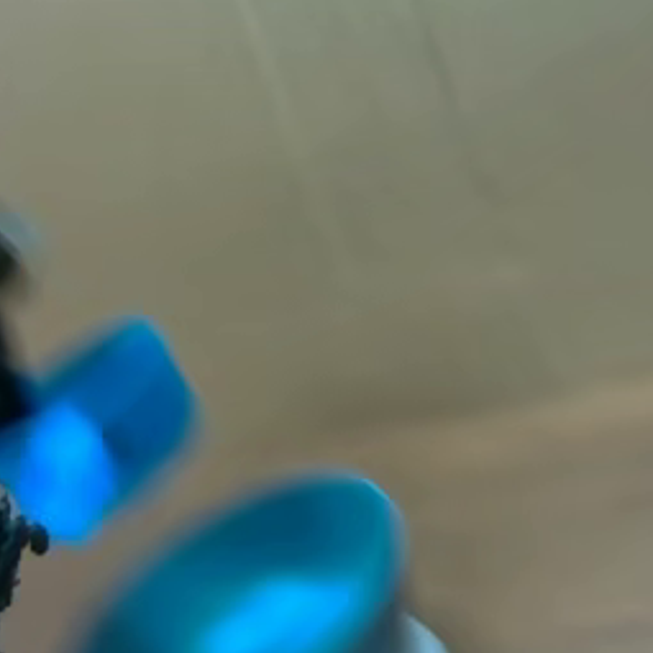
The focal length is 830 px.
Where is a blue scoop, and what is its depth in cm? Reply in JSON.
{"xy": [75, 459], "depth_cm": 32.9}
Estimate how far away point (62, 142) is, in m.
0.748
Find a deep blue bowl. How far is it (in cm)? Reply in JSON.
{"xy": [257, 618], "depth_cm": 45.8}
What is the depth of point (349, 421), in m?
0.750
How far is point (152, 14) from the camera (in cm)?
68.3
